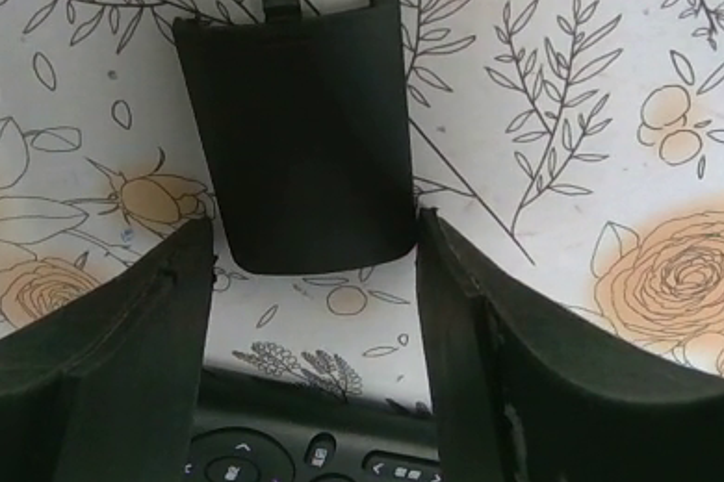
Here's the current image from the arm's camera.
**Question:** Sideways, where's the black remote control at column 288, row 449 compared to the fingertips?
**Answer:** left 0.2 in

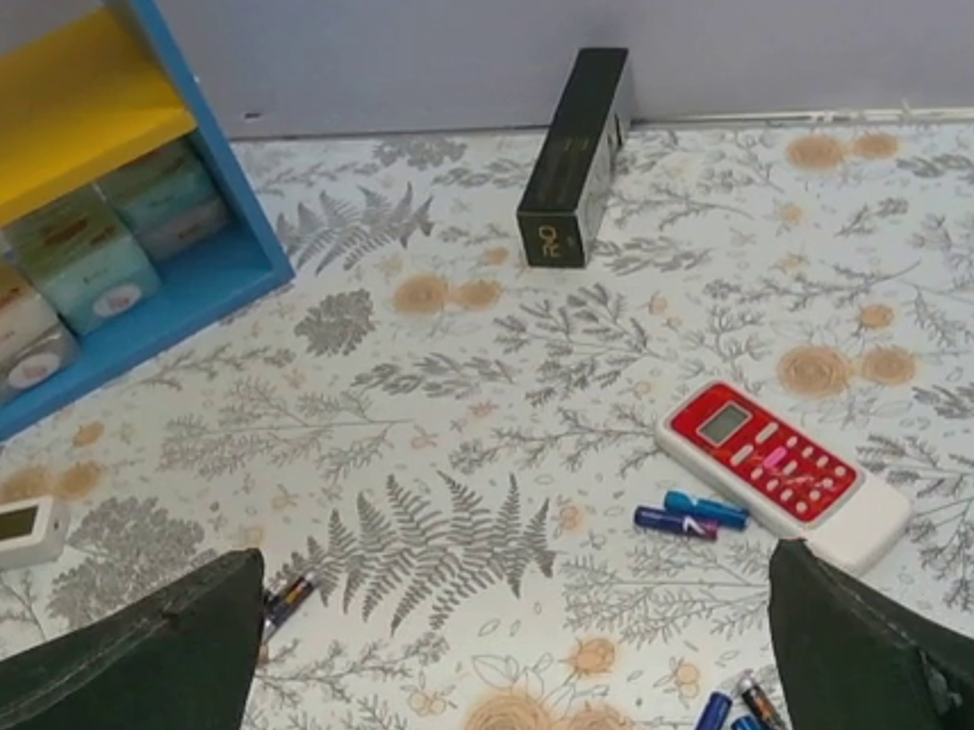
**Question:** Sideways, where's the purple-blue battery at column 713, row 719 compared to the fingertips?
A) right 3.3 in
B) left 3.3 in
**Answer:** A

